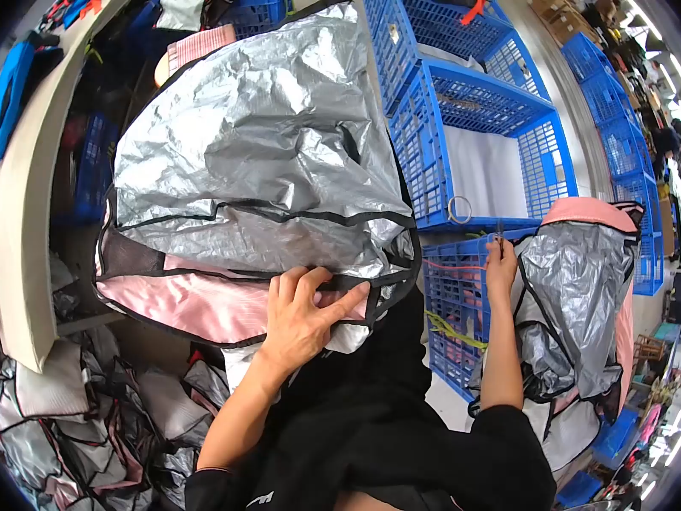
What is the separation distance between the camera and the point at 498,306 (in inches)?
16.85

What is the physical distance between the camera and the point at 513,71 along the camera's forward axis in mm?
969

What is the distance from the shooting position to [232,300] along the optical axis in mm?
368

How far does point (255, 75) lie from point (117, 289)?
39.7cm

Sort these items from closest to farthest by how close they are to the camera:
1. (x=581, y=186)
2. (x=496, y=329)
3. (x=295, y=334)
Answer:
(x=295, y=334) → (x=496, y=329) → (x=581, y=186)

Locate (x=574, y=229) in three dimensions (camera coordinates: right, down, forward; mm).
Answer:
(495, -55, 384)

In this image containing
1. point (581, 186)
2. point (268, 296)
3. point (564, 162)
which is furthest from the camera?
point (581, 186)

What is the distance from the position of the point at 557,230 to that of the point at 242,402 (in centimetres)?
65.5

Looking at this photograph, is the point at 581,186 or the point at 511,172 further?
the point at 581,186

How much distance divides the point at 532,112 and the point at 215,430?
1.612 meters

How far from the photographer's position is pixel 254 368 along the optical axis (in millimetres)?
333

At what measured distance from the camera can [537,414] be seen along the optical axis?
0.433 meters

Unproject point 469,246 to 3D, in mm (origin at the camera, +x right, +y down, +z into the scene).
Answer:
(400, -27, 736)

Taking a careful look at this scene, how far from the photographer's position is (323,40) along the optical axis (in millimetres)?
159

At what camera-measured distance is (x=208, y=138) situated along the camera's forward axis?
0.562 ft

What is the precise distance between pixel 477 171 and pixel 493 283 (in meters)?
0.963

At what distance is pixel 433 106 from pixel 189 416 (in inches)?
55.84

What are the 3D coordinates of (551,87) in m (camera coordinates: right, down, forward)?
(1.859, -1.475, 1.339)

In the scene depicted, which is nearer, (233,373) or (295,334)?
(295,334)

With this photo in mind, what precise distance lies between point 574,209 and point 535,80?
98.9cm

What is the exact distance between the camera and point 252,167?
0.692 feet

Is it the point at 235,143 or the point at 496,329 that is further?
the point at 496,329

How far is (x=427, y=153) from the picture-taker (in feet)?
2.791
